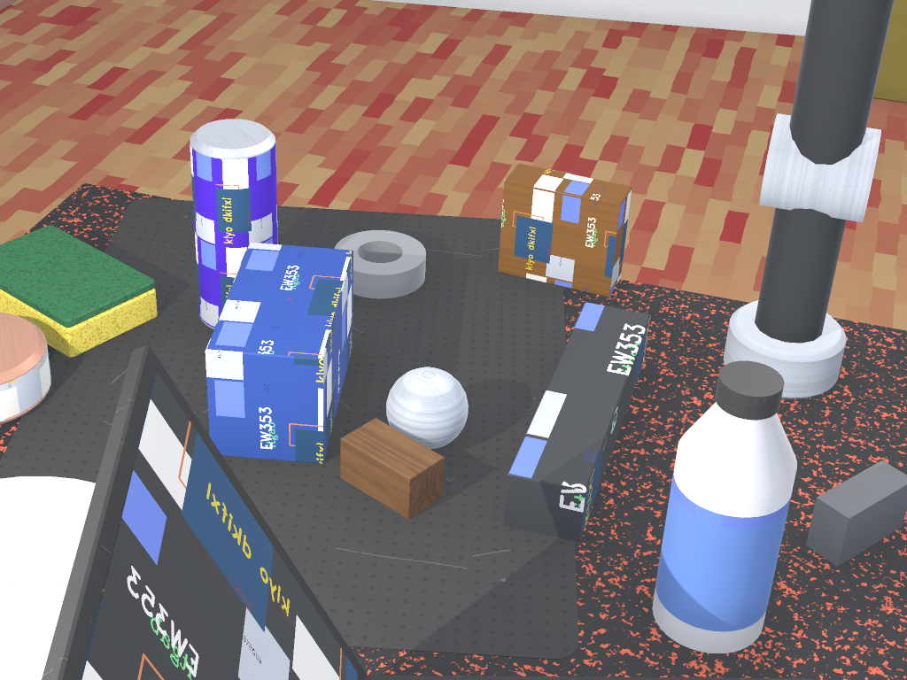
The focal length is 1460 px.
The depth of point (581, 240) minus the depth of the bottle at pixel (726, 515) comes out to 32.3 cm.
Looking at point (863, 209) and the box at pixel (563, 229), the one further back is the box at pixel (563, 229).
In this image, the depth of point (798, 583) is roughly 78.0 cm.
Point (789, 100) lies at a distance from point (566, 360) of about 261.3 cm.
Taking depth into account, the ball at pixel (428, 406) and the box at pixel (563, 229) are 22.9 cm apart.
The range from the camera to the ball at pixel (428, 406) is 83.5 cm.
